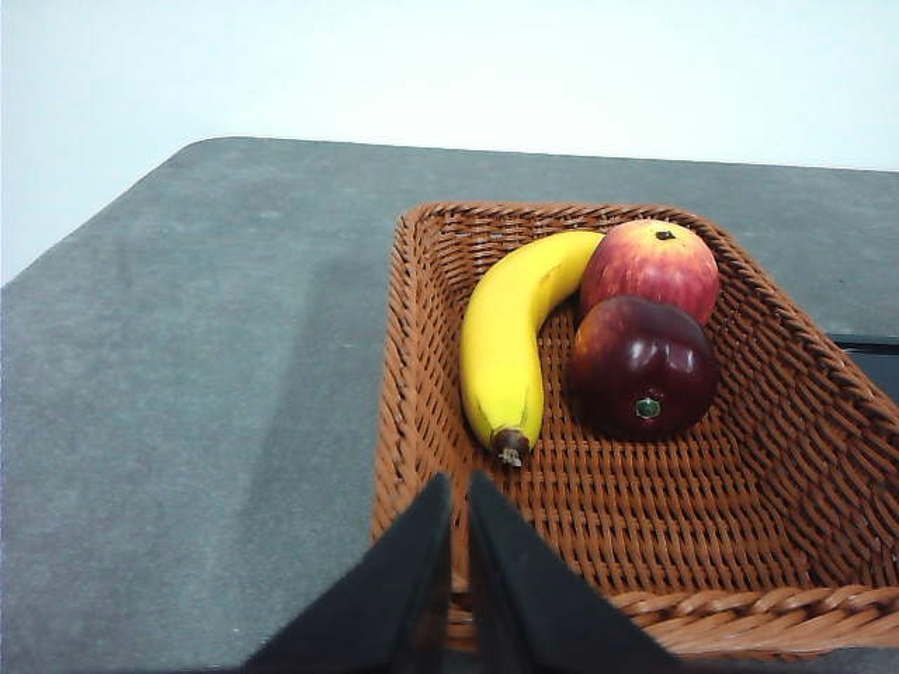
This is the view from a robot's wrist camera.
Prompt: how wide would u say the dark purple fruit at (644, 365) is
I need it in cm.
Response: 6.2cm.

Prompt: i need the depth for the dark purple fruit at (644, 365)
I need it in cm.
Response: 27.2cm.

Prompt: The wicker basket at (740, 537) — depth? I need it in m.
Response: 0.257m.

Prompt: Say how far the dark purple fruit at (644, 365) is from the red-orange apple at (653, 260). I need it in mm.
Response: 72mm.

